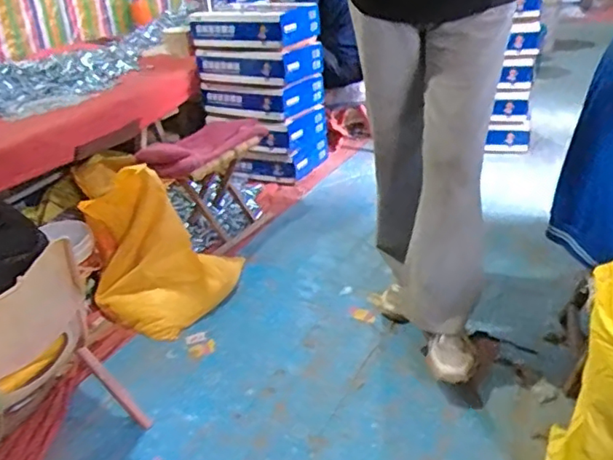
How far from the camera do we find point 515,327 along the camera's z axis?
141.3 cm

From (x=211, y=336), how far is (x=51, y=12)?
1.47m

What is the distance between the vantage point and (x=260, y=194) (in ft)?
6.76

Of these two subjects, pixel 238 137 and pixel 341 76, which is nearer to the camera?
pixel 238 137

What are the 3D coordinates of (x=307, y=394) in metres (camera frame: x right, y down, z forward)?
(0.002, 0.366, 1.273)

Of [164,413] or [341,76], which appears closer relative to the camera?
[164,413]

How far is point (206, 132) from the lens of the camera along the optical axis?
184.2 cm

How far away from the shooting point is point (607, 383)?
32.51 inches

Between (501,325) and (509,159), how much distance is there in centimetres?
106.9

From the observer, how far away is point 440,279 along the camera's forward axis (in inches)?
48.25

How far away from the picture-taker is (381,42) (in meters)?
1.16

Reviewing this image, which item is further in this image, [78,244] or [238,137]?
[238,137]

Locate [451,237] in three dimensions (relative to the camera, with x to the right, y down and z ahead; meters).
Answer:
(0.304, 0.016, 1.196)

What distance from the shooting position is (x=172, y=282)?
1458mm

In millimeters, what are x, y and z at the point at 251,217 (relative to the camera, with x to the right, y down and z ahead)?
(-190, -44, 1969)

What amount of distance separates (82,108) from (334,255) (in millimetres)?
886

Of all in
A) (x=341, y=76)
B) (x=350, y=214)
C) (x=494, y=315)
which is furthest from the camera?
(x=341, y=76)

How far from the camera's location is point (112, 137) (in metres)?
1.85

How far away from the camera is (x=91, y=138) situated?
1733 mm

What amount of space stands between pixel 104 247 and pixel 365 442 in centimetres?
83.1

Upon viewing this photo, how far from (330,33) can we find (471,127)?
3.984ft

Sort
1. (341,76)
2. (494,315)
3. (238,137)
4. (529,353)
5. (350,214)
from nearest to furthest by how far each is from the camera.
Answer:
(529,353), (494,315), (238,137), (350,214), (341,76)

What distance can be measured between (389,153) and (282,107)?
78.3 centimetres
